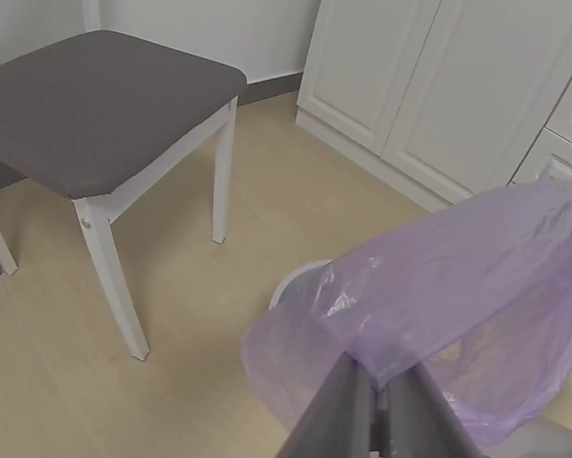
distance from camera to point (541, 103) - 68.3 centimeters.
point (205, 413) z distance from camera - 61.9 centimeters.
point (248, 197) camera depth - 102.7 centimeters.
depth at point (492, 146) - 83.6 centimeters.
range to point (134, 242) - 85.0 centimeters.
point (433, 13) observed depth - 77.1 centimeters.
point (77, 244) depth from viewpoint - 81.4 centimeters.
